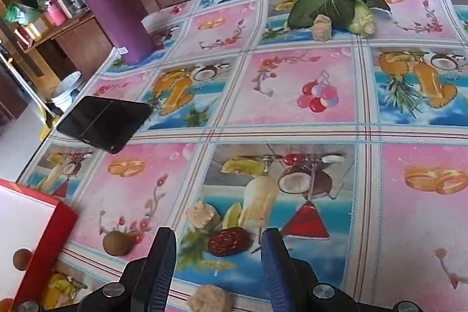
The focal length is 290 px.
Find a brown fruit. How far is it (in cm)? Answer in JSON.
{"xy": [117, 242], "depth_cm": 22.3}
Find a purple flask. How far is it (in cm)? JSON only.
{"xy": [111, 6], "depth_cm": 40.5}
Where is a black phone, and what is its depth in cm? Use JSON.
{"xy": [104, 124], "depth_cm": 35.9}
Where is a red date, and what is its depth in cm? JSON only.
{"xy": [229, 241], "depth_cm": 18.9}
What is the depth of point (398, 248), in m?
0.15
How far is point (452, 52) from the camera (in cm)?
22.8
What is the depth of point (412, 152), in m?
0.19
